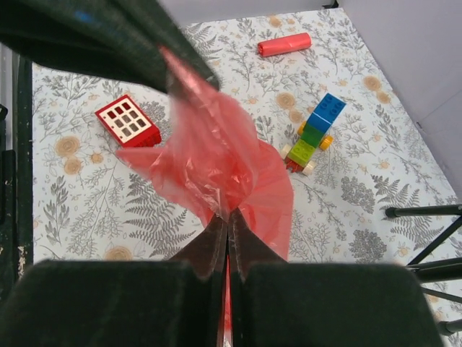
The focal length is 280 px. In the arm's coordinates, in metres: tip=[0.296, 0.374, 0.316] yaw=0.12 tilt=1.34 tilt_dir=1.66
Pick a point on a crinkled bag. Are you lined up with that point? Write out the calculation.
Crinkled bag: pixel (214, 168)
Spot straight below the gripper: (228, 213)
Gap right in the image: about -0.009 m
Gap up in the image: about 0.010 m
Image right, in the arm's axes = (cos(yaw), sin(yaw)) = (cos(0.12), sin(0.12)) = (0.993, 0.120)
Image up, in the arm's axes = (-sin(yaw), cos(yaw)) = (-0.120, 0.993)
Move = gap right * image right + gap up * image up = -0.009 * (0.993, 0.120) + 0.010 * (-0.120, 0.993) = (-0.010, 0.009) m
Target = tip + move = (0.296, 0.374) + (-0.010, 0.009) = (0.286, 0.383) m
Distance to move = sqrt((-0.010)^2 + 0.009^2) = 0.013 m
Lined up (within 0.02 m)? 0.013 < 0.02, so yes
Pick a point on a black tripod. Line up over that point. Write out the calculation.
Black tripod: pixel (448, 269)
Spot straight below the gripper: (228, 213)
Gap right in the image: about 0.211 m
Gap up in the image: about -0.011 m
Image right, in the arm's axes = (cos(yaw), sin(yaw)) = (cos(0.12), sin(0.12)) = (0.993, 0.120)
Image up, in the arm's axes = (-sin(yaw), cos(yaw)) = (-0.120, 0.993)
Move = gap right * image right + gap up * image up = 0.211 * (0.993, 0.120) + (-0.011) * (-0.120, 0.993) = (0.211, 0.014) m
Target = tip + move = (0.296, 0.374) + (0.211, 0.014) = (0.507, 0.388) m
Distance to move = sqrt(0.211^2 + 0.014^2) = 0.211 m
Already lined up (within 0.02 m)? 0.211 >= 0.02, so no
